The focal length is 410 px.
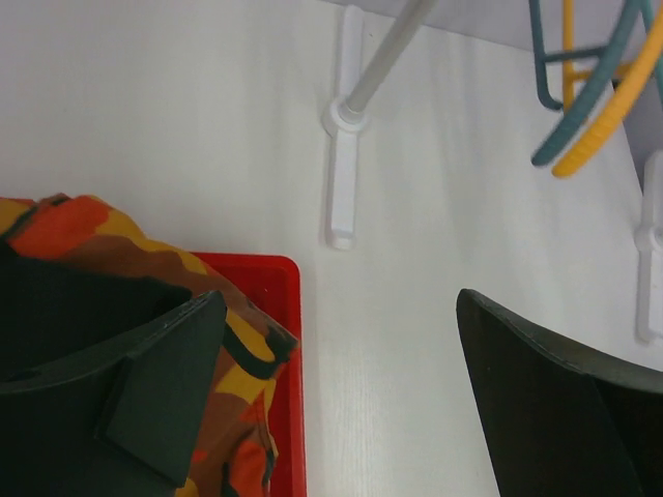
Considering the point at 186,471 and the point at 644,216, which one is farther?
the point at 644,216

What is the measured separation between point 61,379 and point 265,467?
10.66 inches

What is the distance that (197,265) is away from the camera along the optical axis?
300 mm

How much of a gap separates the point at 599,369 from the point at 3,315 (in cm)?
23.8

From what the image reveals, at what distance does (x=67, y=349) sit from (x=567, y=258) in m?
0.650

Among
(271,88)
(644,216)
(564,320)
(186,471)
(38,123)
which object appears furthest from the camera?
(644,216)

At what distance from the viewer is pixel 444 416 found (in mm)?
488

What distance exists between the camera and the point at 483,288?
0.556m

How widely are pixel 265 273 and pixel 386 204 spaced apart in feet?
0.716

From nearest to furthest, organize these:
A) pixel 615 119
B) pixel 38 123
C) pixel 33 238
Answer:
1. pixel 615 119
2. pixel 33 238
3. pixel 38 123

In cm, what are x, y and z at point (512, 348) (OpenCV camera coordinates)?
(4.4, 2.5, 10.0)

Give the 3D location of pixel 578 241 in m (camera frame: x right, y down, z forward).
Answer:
(0.385, -0.012, 0.638)

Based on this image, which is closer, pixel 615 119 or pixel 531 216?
pixel 615 119

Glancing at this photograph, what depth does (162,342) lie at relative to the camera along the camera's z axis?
99 millimetres

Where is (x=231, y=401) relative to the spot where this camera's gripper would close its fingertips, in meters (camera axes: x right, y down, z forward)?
(-0.067, 0.077, 0.104)

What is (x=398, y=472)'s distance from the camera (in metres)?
0.453

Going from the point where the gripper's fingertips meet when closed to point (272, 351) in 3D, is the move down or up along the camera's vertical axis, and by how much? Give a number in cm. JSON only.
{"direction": "down", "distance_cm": 4.8}

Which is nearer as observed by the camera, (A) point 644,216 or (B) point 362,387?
(B) point 362,387

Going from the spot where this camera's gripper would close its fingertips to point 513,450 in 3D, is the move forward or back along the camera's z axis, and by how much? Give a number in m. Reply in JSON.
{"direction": "back", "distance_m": 0.049}

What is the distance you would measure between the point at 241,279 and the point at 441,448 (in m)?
0.311

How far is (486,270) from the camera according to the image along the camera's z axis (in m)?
0.566

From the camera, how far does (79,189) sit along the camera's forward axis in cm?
42.9

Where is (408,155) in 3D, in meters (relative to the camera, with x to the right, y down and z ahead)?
(0.103, -0.134, 0.579)

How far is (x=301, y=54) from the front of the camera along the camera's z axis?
56.9cm

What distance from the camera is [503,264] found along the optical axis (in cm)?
57.8

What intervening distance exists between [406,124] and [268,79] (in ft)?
0.675

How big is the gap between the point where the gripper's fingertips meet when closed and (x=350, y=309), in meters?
0.343
